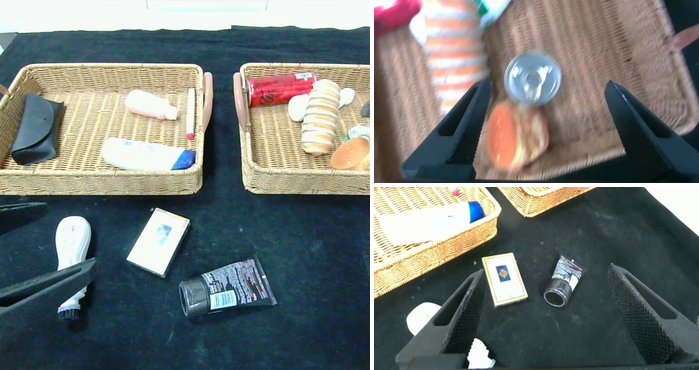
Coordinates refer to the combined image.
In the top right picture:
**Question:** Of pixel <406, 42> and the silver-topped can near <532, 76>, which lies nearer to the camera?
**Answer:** Should be the silver-topped can near <532, 76>.

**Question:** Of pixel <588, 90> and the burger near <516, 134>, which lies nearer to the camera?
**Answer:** Should be the burger near <516, 134>.

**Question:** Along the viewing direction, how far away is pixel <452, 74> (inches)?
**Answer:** Roughly 7.2in from the viewpoint.

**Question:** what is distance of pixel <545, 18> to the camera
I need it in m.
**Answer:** Roughly 0.252m.

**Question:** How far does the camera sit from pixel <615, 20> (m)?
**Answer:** Maybe 0.252m.

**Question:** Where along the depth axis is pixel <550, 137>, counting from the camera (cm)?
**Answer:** About 23.2cm from the camera.

